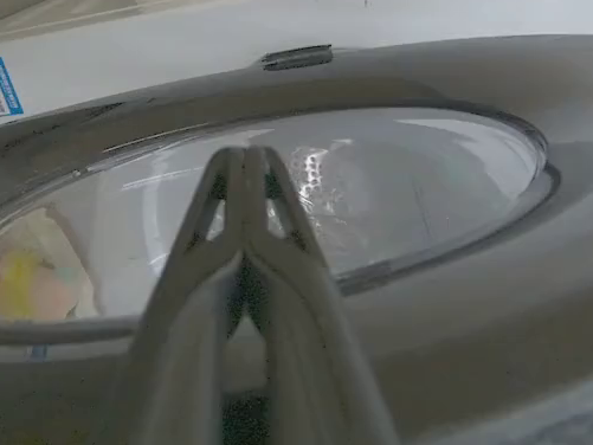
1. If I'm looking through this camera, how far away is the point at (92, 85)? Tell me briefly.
From the viewpoint of this photo, the point at (92, 85) is 611 mm away.
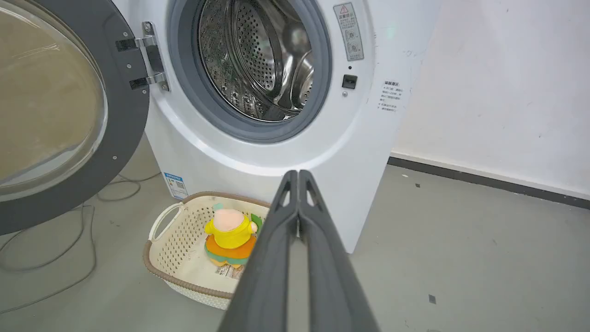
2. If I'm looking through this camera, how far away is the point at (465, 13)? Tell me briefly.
From the viewpoint of this photo, the point at (465, 13) is 626 mm away.
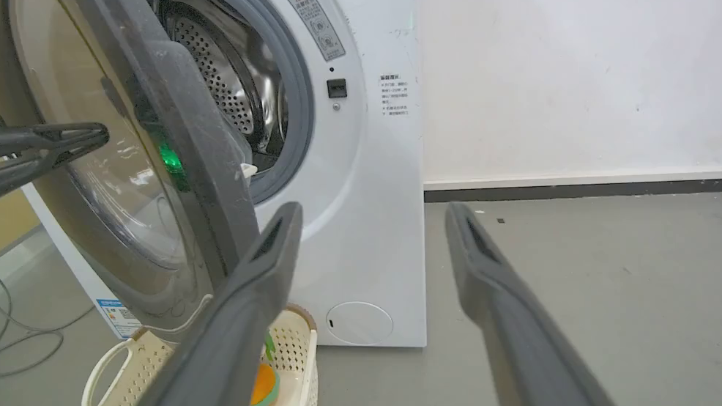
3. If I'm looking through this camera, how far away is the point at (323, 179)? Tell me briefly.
From the viewpoint of this photo, the point at (323, 179) is 487 mm away.
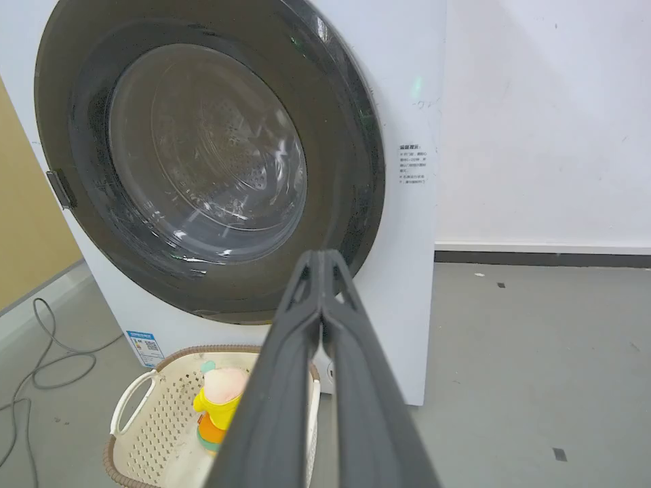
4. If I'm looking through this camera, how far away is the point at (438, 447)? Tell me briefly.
From the viewpoint of this photo, the point at (438, 447) is 554 mm away.
